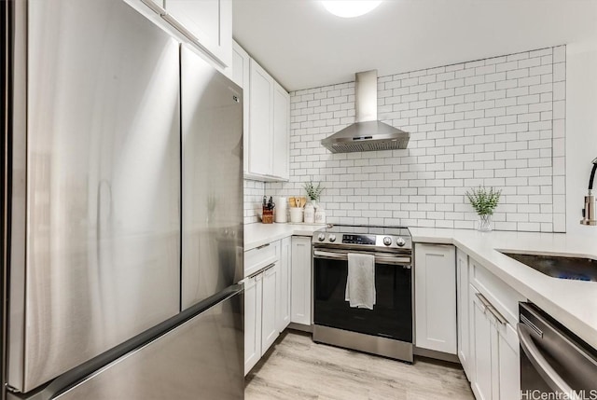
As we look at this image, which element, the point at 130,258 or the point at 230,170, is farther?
the point at 230,170

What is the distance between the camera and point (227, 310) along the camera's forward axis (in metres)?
1.12

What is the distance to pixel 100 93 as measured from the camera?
66 cm

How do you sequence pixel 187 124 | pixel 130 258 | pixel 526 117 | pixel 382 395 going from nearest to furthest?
pixel 130 258 → pixel 187 124 → pixel 382 395 → pixel 526 117

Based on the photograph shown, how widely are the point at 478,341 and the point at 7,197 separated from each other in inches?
78.1

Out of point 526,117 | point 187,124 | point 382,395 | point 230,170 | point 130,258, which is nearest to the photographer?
point 130,258

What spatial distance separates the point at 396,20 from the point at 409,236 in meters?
1.56

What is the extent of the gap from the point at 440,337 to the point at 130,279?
6.81 feet

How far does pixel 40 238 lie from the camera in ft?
1.79

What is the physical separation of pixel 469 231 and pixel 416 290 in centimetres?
72

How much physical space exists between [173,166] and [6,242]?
0.43m

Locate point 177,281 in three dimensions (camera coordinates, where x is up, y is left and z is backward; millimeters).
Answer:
(-276, 410, -881)

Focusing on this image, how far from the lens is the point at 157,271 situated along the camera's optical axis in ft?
2.66

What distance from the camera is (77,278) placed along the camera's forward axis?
61cm

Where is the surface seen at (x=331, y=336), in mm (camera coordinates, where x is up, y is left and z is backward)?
(-1117, -272, -2129)

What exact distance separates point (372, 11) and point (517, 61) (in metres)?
1.47

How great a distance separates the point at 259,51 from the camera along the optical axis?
86.4 inches

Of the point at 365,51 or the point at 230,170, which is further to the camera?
the point at 365,51

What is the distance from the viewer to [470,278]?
159 cm

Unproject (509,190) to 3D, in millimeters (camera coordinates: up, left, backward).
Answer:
(81, -1834, -2252)

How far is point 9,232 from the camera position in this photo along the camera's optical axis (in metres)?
0.53

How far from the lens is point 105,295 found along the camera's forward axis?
2.19 feet

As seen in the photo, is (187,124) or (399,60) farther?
(399,60)
